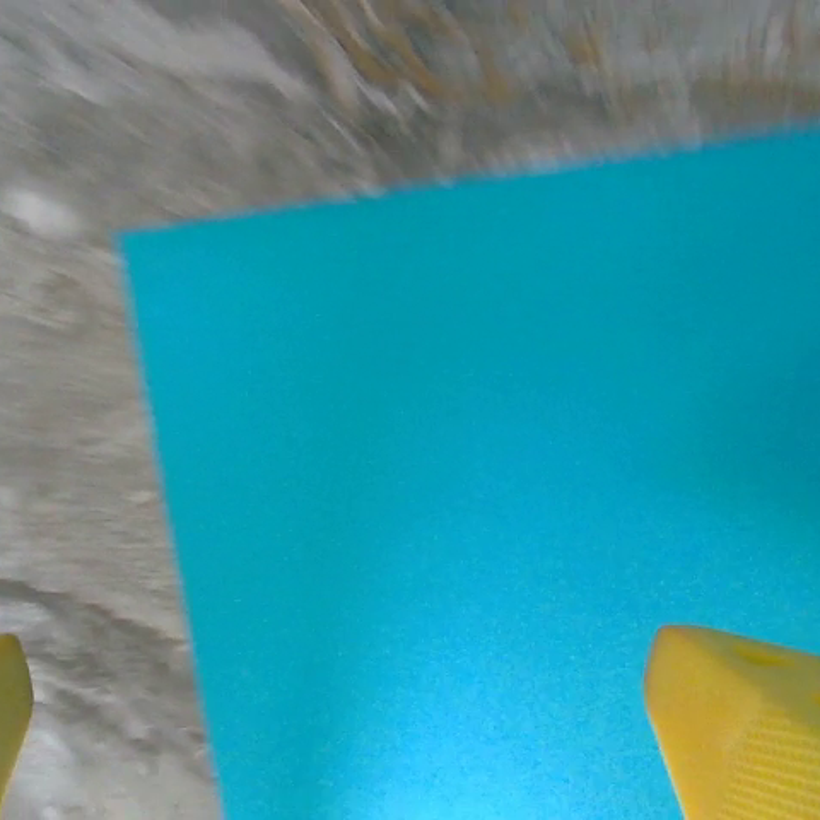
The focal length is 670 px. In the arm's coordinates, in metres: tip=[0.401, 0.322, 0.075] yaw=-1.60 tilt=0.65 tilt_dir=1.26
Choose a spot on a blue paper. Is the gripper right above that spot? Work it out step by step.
Blue paper: pixel (491, 431)
Going straight down, the gripper lands at: (499, 520)
Gap right in the image ≈ -0.002 m
Gap up in the image ≈ 0.019 m
Image right, in the arm's axes = (cos(yaw), sin(yaw)) = (cos(-1.60), sin(-1.60)) = (-0.029, -1.000)
Image up, in the arm's axes = (-sin(yaw), cos(yaw)) = (1.000, -0.029)
Move = gap right × image right + gap up × image up = -0.002 × (-0.029, -1.000) + 0.019 × (1.000, -0.029) = (0.019, 0.001) m
New position = tip + move = (0.401, 0.322) + (0.019, 0.001) = (0.420, 0.323) m
Distance to move = √(0.019² + 0.001²) = 0.019 m
Lined up (within 0.02 m)? 0.019 < 0.02, so yes
